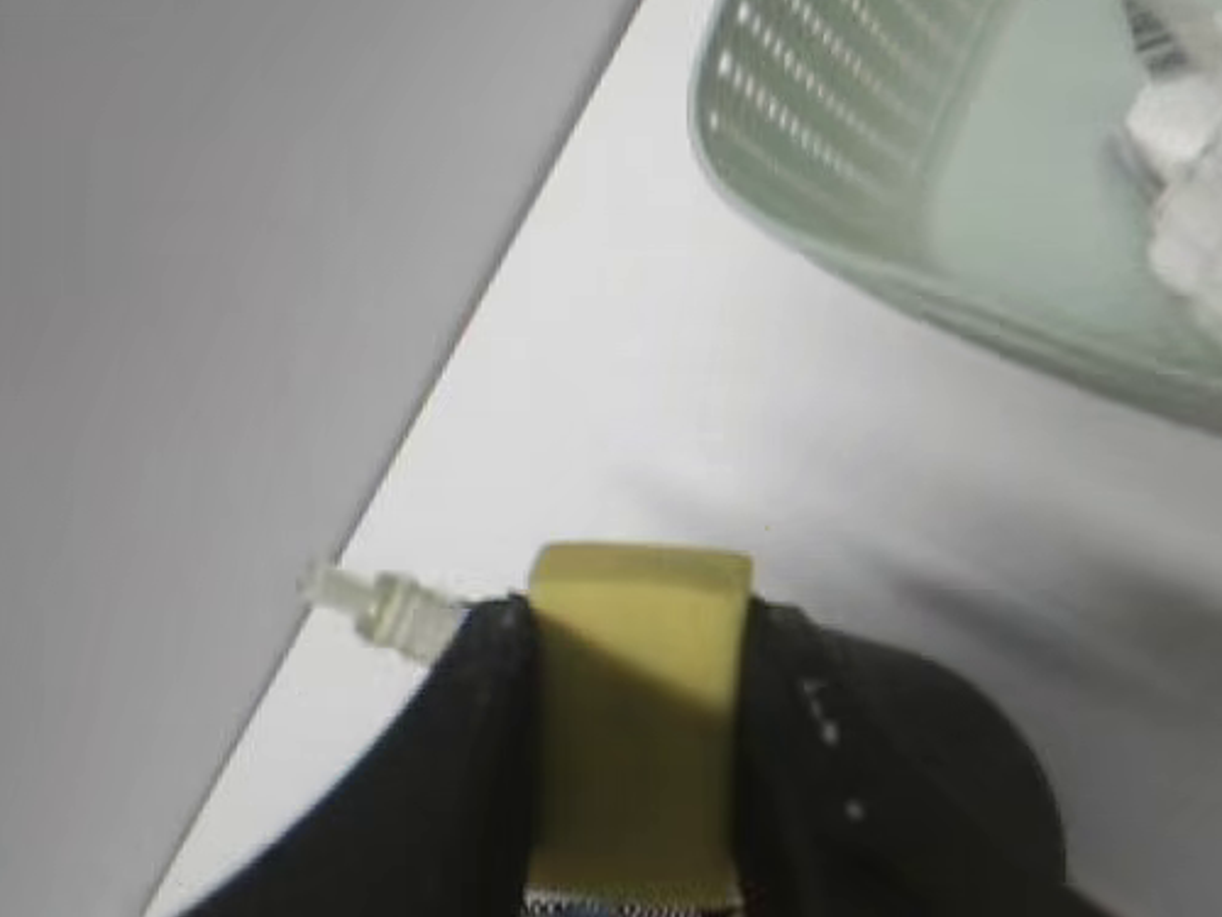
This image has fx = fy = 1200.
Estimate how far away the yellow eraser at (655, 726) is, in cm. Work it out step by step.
Actual size ~ 1.7 cm
Edge pixels: (544, 721), (732, 730)
Size in pixels = sqrt((732 - 544)**2 + (730 - 721)**2) = 188 px
Distance from the camera = focal length * actual size / size in pixels = 1200 * 1.7 / 188 = 10.9 cm
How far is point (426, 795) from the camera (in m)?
0.082
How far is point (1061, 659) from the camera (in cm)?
24.9
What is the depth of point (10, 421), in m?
0.251
